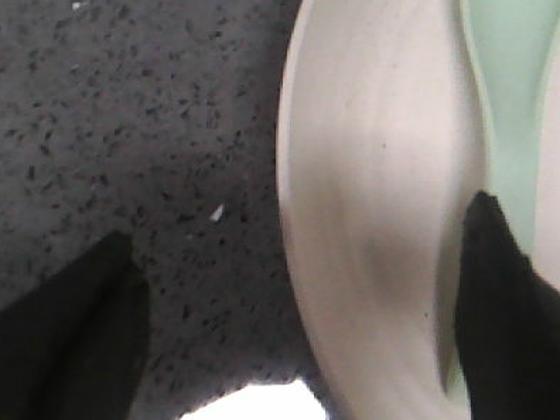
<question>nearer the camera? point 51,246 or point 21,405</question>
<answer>point 21,405</answer>
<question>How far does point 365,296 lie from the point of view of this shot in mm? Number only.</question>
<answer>187</answer>
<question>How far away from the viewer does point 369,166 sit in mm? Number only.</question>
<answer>190</answer>
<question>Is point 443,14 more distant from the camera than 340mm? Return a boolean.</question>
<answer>false</answer>
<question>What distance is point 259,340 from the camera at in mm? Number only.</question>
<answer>185</answer>
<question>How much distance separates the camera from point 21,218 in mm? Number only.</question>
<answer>175</answer>
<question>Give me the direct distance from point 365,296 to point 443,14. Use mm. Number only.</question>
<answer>81</answer>
